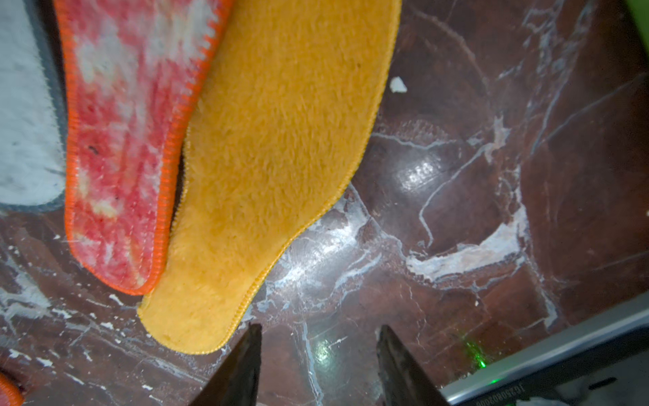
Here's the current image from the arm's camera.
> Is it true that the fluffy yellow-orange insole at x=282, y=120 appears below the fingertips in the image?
no
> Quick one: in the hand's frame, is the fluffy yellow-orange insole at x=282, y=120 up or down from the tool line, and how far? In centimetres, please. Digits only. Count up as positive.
7.4
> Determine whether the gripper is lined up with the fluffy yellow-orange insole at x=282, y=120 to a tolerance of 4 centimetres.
no
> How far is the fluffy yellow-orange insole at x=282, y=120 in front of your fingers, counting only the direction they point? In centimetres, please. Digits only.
4.1
